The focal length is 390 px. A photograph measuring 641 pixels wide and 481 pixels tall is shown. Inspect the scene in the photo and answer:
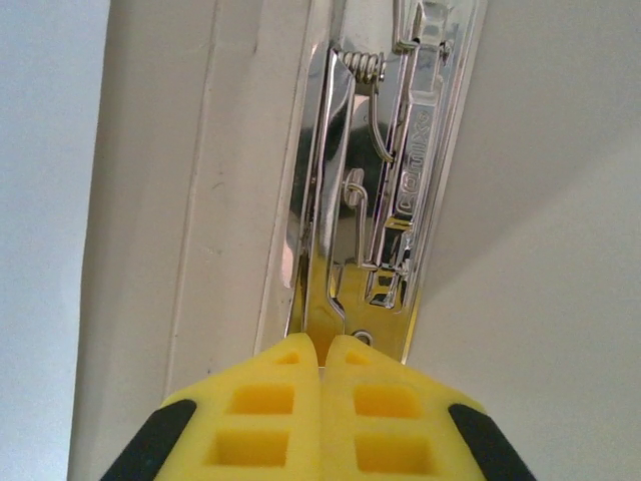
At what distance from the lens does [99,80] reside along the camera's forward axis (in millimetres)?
87

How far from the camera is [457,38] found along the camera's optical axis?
0.268 feet

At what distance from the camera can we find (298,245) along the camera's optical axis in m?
0.084

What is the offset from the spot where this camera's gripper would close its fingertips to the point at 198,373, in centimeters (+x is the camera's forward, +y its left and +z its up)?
(0.1, 3.0, -0.3)

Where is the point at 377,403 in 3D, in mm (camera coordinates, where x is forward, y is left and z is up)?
(71, -11, -30)

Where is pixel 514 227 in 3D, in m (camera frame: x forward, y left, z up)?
(0.091, -0.046, 0.003)

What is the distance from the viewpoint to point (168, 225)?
91 mm

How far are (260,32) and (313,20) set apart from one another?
11mm

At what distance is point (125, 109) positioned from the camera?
0.088 m

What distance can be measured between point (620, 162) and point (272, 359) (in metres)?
0.091

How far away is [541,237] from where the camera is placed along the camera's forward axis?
9.2 cm

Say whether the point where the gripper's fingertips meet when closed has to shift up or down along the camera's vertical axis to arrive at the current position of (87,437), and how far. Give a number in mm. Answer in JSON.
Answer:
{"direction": "down", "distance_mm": 19}

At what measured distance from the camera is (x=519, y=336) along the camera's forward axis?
9.5 centimetres

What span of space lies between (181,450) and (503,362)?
0.077 metres

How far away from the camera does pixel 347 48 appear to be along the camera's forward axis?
0.081m

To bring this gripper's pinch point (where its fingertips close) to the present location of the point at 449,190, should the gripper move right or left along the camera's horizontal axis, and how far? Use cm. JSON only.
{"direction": "right", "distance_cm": 2.8}

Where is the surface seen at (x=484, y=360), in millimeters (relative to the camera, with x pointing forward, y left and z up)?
(96, -41, -30)

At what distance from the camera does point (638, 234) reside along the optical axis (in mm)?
93

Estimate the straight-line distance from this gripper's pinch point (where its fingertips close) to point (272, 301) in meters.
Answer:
0.020

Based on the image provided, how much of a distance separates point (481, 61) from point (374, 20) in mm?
25

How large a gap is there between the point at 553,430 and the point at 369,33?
4.13 inches

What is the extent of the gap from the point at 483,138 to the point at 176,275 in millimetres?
77
